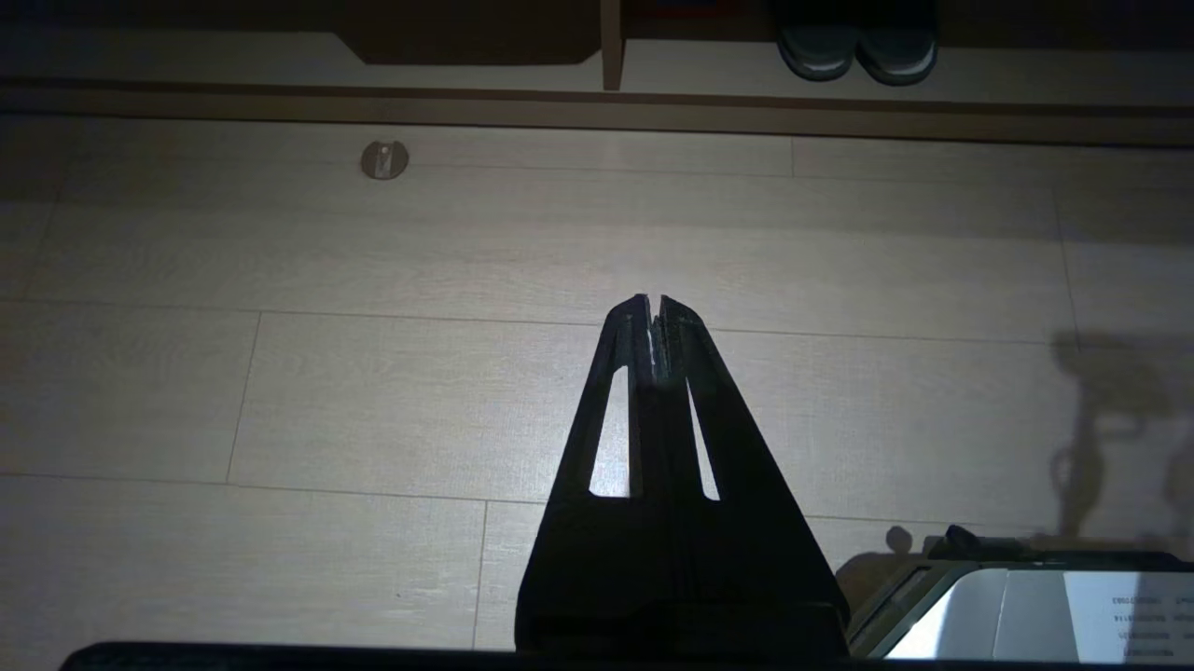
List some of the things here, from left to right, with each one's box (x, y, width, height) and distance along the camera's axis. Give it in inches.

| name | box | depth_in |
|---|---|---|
| brown round door stopper | [361, 141, 49, 39] | 29.4 |
| black slipper | [772, 0, 87, 81] | 25.7 |
| black slipper | [857, 0, 80, 86] | 25.4 |

